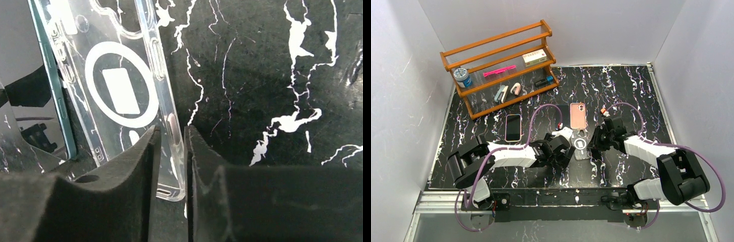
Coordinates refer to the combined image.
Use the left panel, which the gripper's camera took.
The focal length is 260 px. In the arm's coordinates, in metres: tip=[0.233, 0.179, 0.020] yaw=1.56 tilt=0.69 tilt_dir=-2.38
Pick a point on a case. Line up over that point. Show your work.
Case: at (115, 74)
Where the gripper would land: (173, 129)
Offset right in the image ≈ -0.043 m
Offset up in the image ≈ 0.026 m
Image right, in the arm's axes = (cos(yaw), sin(yaw)) = (cos(1.56), sin(1.56)) = (0.011, 1.000)
Image up, in the arm's axes = (-sin(yaw), cos(yaw)) = (-1.000, 0.011)
Move = offset right · image right + offset up · image up = -0.043 · (0.011, 1.000) + 0.026 · (-1.000, 0.011) = (-0.026, -0.043) m
New position = tip + move = (0.233, 0.179) + (-0.026, -0.043) = (0.207, 0.136) m
Distance to move = √((-0.026)² + (-0.043)²) = 0.050 m
Already lined up (within 0.02 m)? 0.050 ≥ 0.02, so no
